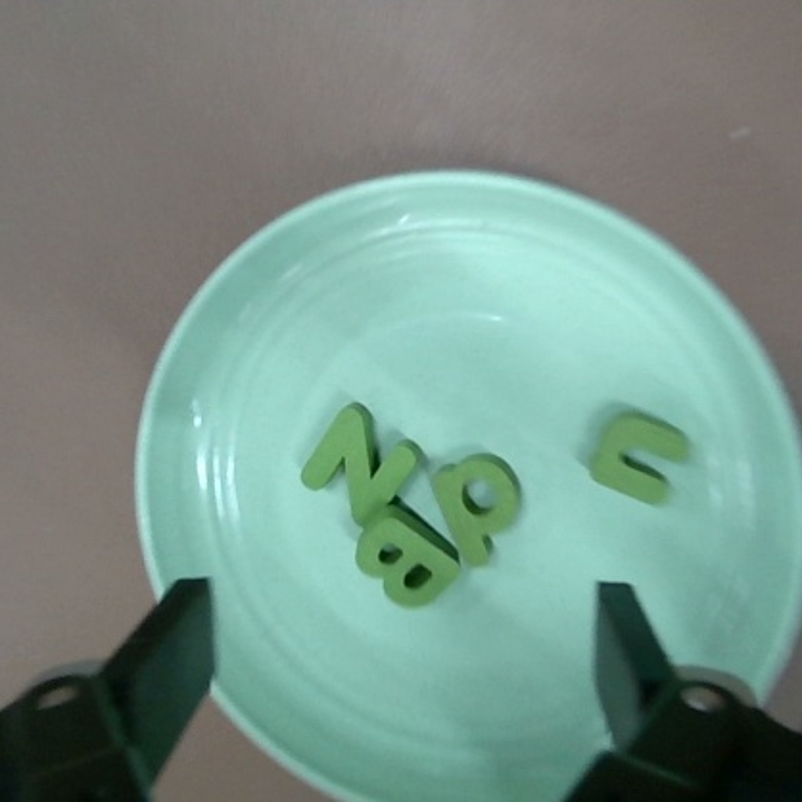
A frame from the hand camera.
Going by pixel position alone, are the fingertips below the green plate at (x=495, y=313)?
yes
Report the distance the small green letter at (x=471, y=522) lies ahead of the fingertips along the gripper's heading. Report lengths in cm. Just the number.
7.0
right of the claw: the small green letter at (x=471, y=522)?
yes
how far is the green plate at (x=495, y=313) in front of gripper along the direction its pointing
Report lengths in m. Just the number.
0.069
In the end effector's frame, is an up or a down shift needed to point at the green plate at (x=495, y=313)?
up
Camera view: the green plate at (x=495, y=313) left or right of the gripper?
right
